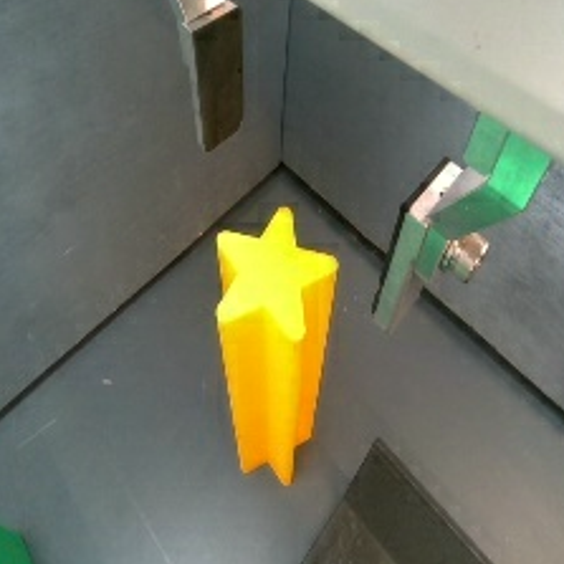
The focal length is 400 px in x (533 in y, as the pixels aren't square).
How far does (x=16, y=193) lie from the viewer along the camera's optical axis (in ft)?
0.926

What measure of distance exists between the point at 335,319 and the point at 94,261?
0.199m

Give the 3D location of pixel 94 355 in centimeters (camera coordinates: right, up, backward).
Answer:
(-15.1, -4.4, -31.3)

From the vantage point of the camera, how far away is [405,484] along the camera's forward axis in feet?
0.784

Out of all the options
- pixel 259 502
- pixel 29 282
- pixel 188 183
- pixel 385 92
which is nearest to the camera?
pixel 259 502

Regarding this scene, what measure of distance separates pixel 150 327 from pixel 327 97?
0.720 ft

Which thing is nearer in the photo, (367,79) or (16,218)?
(16,218)

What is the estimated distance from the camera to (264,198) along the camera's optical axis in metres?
0.396

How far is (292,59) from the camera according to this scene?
375 mm

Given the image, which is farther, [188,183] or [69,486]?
[188,183]

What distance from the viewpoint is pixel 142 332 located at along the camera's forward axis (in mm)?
323

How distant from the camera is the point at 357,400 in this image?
0.981 ft

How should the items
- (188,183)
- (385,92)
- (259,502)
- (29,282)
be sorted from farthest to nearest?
(188,183), (385,92), (29,282), (259,502)

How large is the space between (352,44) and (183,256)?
0.663 feet

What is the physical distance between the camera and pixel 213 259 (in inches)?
14.13

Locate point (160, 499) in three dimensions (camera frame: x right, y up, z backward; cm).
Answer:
(-8.2, -11.1, -26.4)

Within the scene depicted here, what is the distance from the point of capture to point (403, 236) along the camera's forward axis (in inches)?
4.57

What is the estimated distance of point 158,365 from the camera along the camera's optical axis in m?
0.309

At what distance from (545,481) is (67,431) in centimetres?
34.0

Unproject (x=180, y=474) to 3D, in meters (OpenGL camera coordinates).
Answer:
(-0.071, -0.101, -0.273)

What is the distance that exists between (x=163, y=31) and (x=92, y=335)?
20.1cm

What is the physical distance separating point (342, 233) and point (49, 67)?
261 mm
